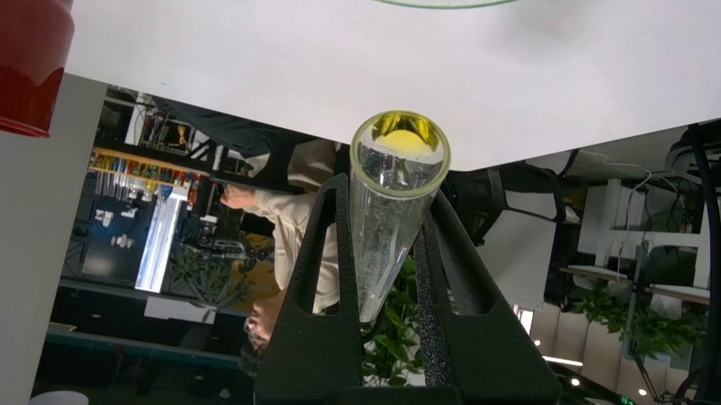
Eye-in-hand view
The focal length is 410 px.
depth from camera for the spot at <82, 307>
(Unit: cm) 343.8 centimeters
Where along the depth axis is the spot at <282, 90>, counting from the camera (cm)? 34.4 centimeters
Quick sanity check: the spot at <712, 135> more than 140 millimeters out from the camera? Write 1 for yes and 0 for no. 1
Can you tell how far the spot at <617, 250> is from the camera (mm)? 2979 millimeters
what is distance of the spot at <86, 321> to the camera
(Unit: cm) 342.1 centimeters
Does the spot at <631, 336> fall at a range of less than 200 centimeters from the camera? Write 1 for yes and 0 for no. 0
